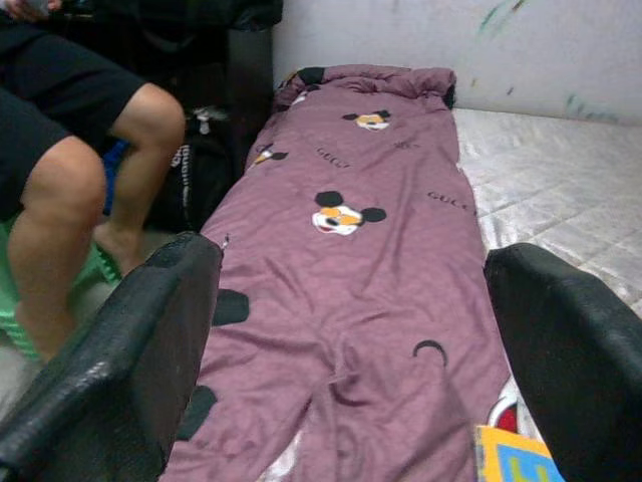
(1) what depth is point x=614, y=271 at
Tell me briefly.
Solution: 0.680 m.
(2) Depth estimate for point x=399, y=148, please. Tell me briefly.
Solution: About 0.989 m from the camera.
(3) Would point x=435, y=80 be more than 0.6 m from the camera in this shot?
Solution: yes
